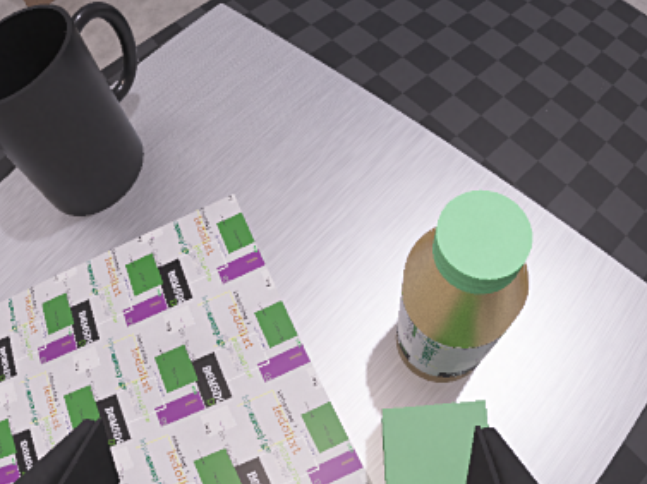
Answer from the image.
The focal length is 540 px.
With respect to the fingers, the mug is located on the left.
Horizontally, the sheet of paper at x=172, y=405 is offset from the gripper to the left.
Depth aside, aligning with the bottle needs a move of 1.9 in right and 0.0 in up.
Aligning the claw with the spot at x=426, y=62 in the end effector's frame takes 2.7 in right and 2.6 in up.
